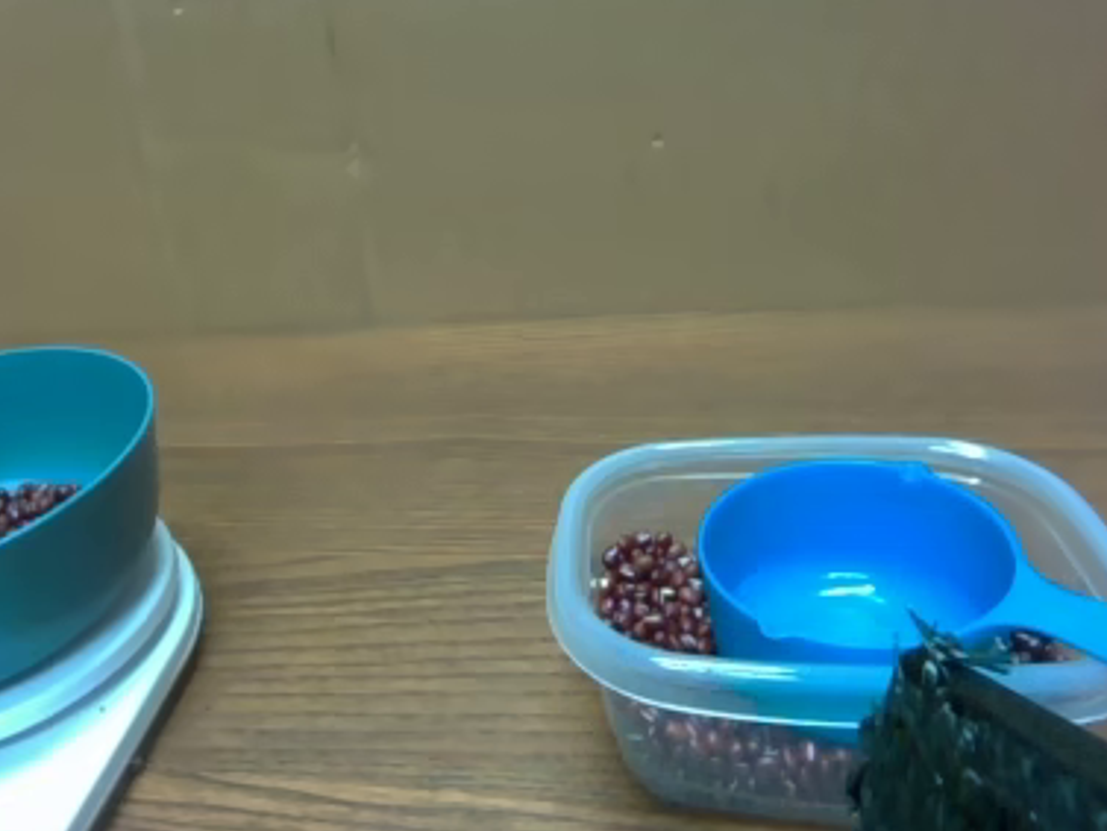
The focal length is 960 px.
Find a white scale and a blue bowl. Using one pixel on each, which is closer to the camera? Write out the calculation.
White scale: at (54, 732), depth ≈ 31.7 cm
Blue bowl: at (7, 418), depth ≈ 42.0 cm
Compare the depths: 31.7 < 42.0
Answer: white scale
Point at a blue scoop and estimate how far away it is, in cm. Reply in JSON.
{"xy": [850, 544], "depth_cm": 31.8}
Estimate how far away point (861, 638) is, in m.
0.30
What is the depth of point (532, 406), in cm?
53.3
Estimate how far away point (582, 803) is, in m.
0.30
